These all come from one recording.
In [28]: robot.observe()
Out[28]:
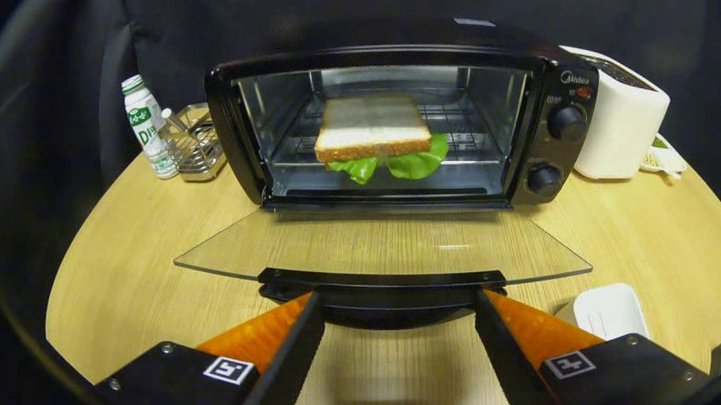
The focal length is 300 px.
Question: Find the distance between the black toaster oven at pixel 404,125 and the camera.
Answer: 25.6 cm

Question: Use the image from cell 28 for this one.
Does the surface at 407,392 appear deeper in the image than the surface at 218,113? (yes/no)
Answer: No

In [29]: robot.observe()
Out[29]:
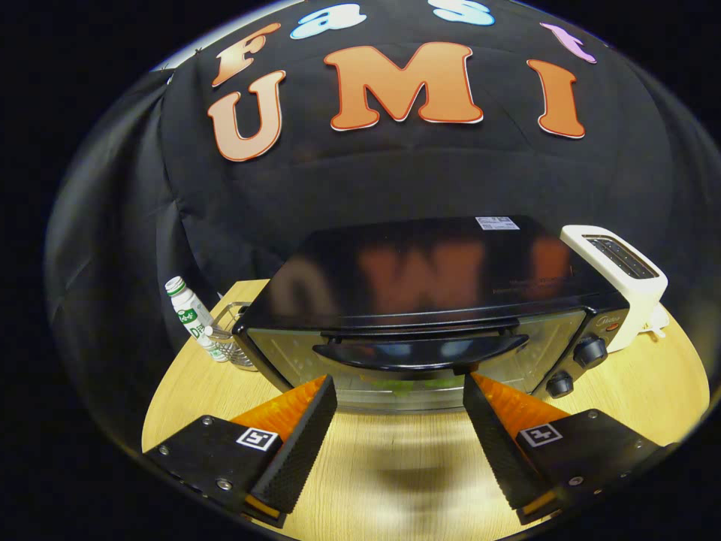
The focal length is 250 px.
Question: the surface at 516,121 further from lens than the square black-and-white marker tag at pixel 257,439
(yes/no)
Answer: Yes

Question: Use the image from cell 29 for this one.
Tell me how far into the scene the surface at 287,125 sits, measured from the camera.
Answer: 49.8 cm

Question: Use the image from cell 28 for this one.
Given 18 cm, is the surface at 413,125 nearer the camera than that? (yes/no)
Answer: No

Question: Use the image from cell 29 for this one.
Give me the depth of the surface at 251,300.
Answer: 56.6 cm

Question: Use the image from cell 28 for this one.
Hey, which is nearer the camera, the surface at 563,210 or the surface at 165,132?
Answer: The surface at 563,210

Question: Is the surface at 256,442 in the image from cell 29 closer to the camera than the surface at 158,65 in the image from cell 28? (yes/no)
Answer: Yes

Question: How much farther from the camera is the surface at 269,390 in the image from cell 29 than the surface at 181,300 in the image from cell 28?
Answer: 6.1 cm

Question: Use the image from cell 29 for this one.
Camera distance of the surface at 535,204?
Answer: 48.5 cm

